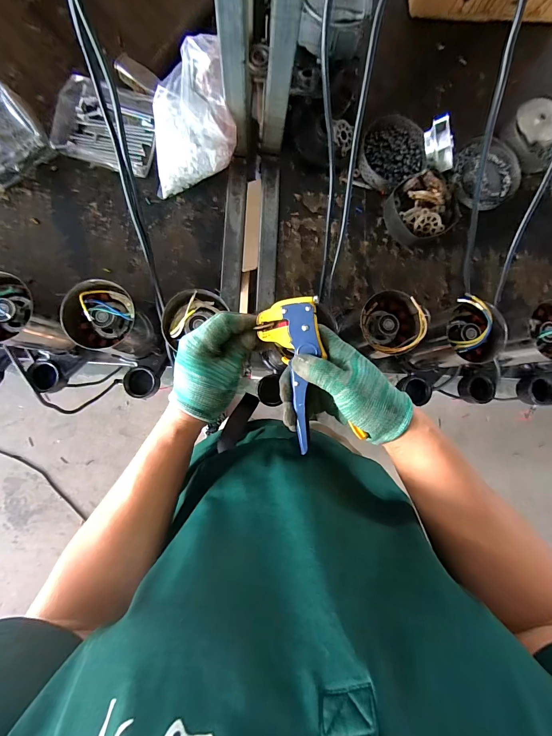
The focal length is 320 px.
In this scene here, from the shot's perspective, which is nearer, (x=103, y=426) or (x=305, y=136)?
(x=305, y=136)

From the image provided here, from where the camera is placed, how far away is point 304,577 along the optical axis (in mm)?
214

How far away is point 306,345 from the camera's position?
34.1 centimetres

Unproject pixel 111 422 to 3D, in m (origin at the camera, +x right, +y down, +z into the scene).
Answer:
(-0.709, 0.235, 1.367)

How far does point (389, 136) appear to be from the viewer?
62.3 cm

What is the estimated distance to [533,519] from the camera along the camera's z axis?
1462mm

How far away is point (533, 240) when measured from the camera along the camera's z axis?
25.47 inches

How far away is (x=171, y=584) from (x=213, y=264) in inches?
20.37

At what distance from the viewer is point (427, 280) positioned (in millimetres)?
624

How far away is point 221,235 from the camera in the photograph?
604 mm

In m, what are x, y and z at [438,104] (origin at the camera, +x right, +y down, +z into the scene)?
(0.334, -0.542, 0.654)

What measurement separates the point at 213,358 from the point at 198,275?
30.8 cm

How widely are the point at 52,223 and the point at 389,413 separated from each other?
67.2 cm

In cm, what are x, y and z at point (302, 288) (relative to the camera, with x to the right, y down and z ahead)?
(5.0, -15.1, 60.2)

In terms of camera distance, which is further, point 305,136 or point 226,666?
point 305,136

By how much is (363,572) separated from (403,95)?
82.1cm

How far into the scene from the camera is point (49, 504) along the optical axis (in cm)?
130.6

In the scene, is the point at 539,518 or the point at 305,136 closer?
the point at 305,136

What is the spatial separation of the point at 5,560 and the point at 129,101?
1.60 m

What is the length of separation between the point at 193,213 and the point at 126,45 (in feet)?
1.13

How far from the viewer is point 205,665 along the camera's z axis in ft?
0.56

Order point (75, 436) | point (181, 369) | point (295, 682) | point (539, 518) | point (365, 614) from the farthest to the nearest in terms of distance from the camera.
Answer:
point (539, 518), point (75, 436), point (181, 369), point (365, 614), point (295, 682)

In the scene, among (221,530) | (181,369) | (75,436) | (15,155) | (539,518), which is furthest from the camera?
(539,518)
